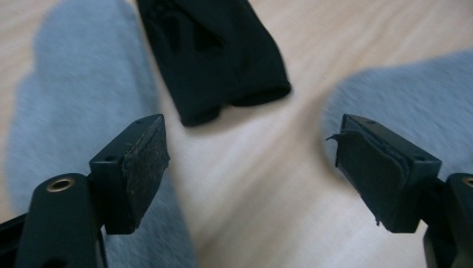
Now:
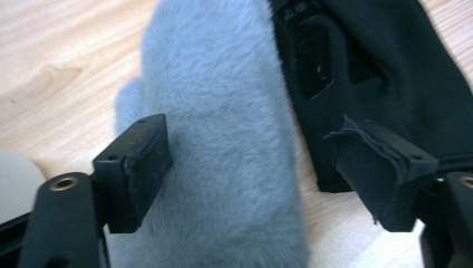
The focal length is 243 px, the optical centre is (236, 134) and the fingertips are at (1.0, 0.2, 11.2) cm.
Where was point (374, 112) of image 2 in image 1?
[213, 67]
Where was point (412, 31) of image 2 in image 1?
[239, 16]
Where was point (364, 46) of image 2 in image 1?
[205, 27]
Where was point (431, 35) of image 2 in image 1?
[253, 17]
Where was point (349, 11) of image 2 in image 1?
[194, 7]
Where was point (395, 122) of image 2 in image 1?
[228, 70]
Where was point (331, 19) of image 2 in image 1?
[183, 13]
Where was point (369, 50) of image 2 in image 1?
[209, 29]
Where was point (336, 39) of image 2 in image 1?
[185, 25]
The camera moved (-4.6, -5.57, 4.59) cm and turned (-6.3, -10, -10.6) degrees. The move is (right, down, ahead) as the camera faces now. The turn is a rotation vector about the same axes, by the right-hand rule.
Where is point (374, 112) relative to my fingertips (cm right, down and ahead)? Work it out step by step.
Match in image 1: (213, 67)
Lens distortion: small
Without the rotation = (213, 67) rotated by (6.3, 10, 10.6) degrees = (271, 38)
Disparity in x = 271 - 374 = -103 px
Pixels from centre = 271 - 236 = 35 px
Depth = (focal length * move right - pixels from centre * move ahead) / disparity = (243 * (-4.6) - 35 * 4.59) / (-103) = (-1117.8 - 160.65) / (-103) = -1278.45 / (-103) = 12.4 cm
Right of the camera = (x - centre x) * depth / focal length = (374 - 236) * 12.4 / 243 = 7.0 cm
Down from the camera = (y - centre y) * depth / focal length = (112 - 134) * 12.4 / 243 = -1.1 cm
From the fingertips = (right, down, depth) - fingertips = (7.0, -1.1, 12.4) - (1.0, 0.2, 11.2) = (6.0, -1.3, 1.2) cm
Between the fingers? no
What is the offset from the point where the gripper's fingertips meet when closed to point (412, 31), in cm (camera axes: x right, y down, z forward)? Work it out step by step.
Match in image 1: (239, 16)
Lens distortion: small
Without the rotation = (239, 16) rotated by (6.3, 10, 10.6) degrees = (310, -16)
Disparity in x = 310 - 412 = -102 px
Pixels from centre = 310 - 236 = 74 px
Depth = (focal length * move right - pixels from centre * move ahead) / disparity = (243 * (-4.6) - 74 * 4.59) / (-102) = (-1117.8 - 339.66) / (-102) = -1457.46 / (-102) = 14.3 cm
Right of the camera = (x - centre x) * depth / focal length = (412 - 236) * 14.3 / 243 = 10.4 cm
Down from the camera = (y - centre y) * depth / focal length = (31 - 134) * 14.3 / 243 = -6.1 cm
From the fingertips = (right, down, depth) - fingertips = (10.4, -6.1, 14.3) - (1.0, 0.2, 11.2) = (9.4, -6.3, 3.1) cm
Between the fingers? no
